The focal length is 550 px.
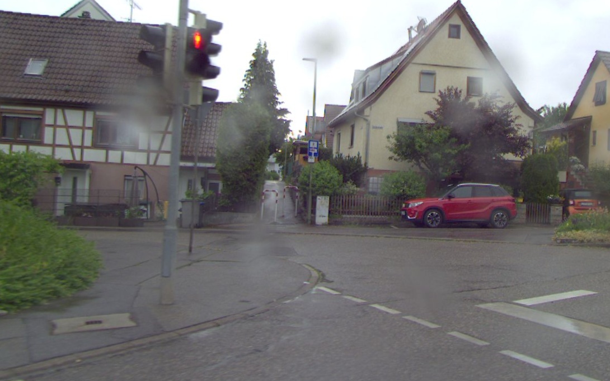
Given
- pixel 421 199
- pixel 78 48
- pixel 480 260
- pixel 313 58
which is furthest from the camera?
pixel 78 48

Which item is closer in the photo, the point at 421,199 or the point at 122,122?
the point at 421,199

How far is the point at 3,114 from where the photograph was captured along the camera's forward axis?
2416cm

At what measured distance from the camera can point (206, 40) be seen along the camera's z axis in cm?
635

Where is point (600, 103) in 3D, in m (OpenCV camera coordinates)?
(15.84, -4.48, 28.99)

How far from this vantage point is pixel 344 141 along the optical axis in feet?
96.3

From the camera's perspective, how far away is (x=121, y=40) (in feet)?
85.8

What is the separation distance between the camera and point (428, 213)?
19710 mm

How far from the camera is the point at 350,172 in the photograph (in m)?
25.1

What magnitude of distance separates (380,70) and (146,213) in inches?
530

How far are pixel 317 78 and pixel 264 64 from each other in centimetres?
945

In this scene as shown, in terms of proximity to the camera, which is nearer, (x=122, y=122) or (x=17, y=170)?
(x=17, y=170)

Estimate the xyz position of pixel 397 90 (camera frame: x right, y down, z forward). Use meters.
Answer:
(4.32, -4.51, 25.55)

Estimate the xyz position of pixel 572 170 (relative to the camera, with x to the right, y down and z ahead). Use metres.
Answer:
(14.42, -1.06, 29.30)

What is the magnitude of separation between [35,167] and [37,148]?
316cm

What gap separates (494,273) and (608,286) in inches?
65.2

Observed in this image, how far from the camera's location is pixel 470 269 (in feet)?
30.5

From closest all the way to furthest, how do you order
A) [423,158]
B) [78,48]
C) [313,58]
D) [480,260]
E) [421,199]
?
[480,260], [421,199], [313,58], [423,158], [78,48]

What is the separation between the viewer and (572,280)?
27.1 feet

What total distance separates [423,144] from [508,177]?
6.34 meters

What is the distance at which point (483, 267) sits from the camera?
9.62 metres

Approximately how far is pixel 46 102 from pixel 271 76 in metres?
11.3

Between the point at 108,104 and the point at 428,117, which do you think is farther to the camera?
the point at 428,117
